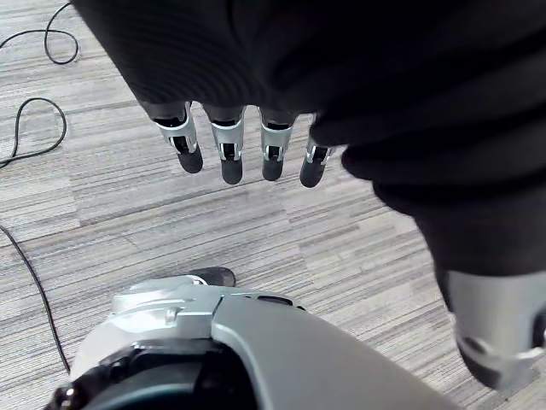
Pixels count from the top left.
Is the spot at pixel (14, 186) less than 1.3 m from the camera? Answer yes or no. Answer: Yes.
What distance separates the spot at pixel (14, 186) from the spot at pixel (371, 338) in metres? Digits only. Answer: 0.874
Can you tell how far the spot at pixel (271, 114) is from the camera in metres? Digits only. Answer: 0.121
